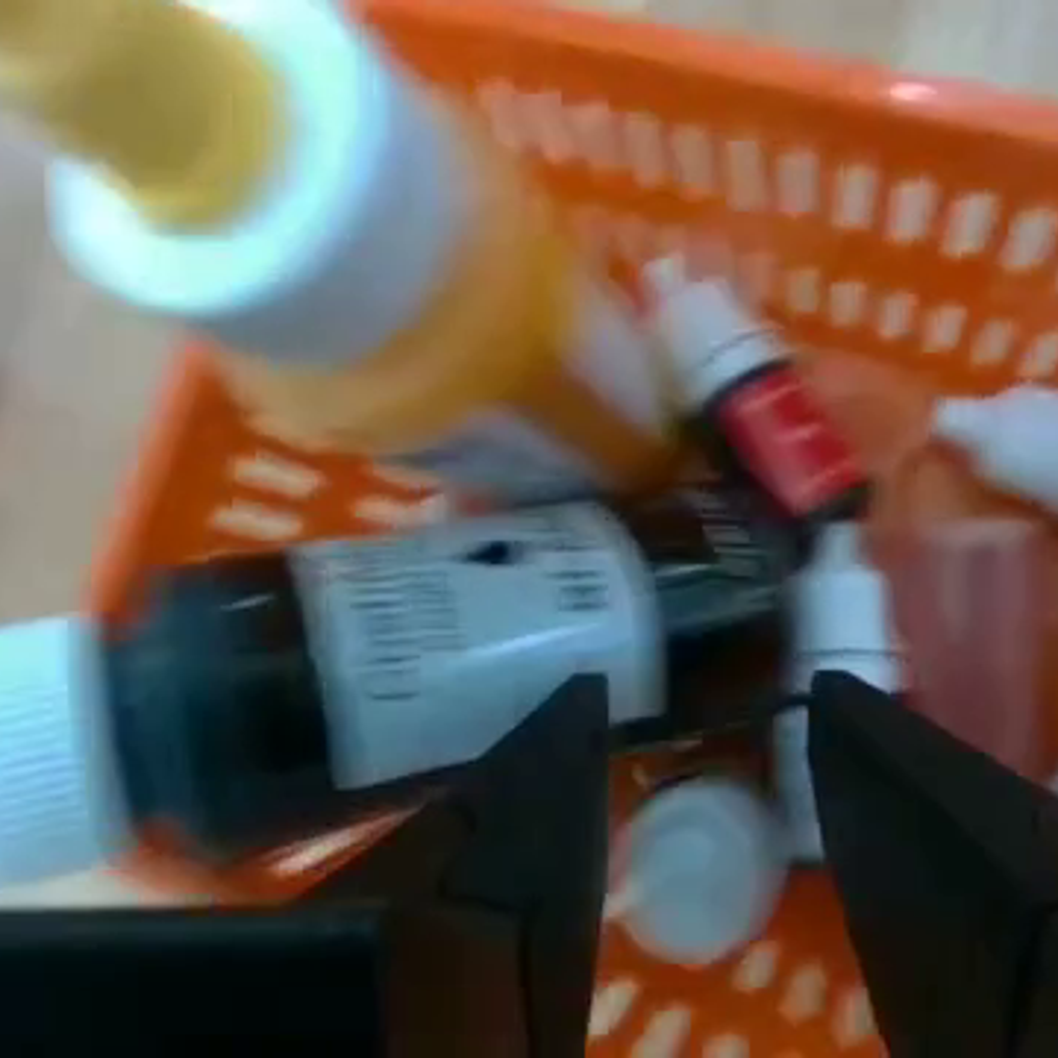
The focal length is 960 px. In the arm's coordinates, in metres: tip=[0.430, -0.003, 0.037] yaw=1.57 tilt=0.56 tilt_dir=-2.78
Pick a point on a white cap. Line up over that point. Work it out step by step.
White cap: at (27, 750)
Spot straight below the gripper: (709, 704)
Error right in the picture ≈ -0.060 m
Error up in the picture ≈ -0.004 m
Picture right, in the arm's axes = (cos(yaw), sin(yaw)) = (cos(1.57), sin(1.57)) = (0.001, 1.000)
Picture up, in the arm's axes = (-sin(yaw), cos(yaw)) = (-1.000, 0.001)
Move = error right * picture right + error up * picture up = -0.060 * (0.001, 1.000) + (-0.004) * (-1.000, 0.001) = (0.004, -0.060) m
Goal = tip + move = (0.430, -0.003) + (0.004, -0.060) = (0.434, -0.063) m
Distance to move = sqrt(0.004^2 + (-0.060)^2) = 0.060 m
Lined up already (within 0.02 m)? 0.060 >= 0.02, so no
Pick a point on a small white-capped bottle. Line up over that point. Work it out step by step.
Small white-capped bottle: at (697, 871)
Spot straight below the gripper: (709, 704)
Error right in the picture ≈ -0.002 m
Error up in the picture ≈ -0.021 m
Picture right, in the arm's axes = (cos(yaw), sin(yaw)) = (cos(1.57), sin(1.57)) = (0.001, 1.000)
Picture up, in the arm's axes = (-sin(yaw), cos(yaw)) = (-1.000, 0.001)
Move = error right * picture right + error up * picture up = -0.002 * (0.001, 1.000) + (-0.021) * (-1.000, 0.001) = (0.021, -0.002) m
Goal = tip + move = (0.430, -0.003) + (0.021, -0.002) = (0.451, -0.005) m
Distance to move = sqrt(0.021^2 + (-0.002)^2) = 0.021 m
Lined up already (within 0.02 m)? 0.021 >= 0.02, so no
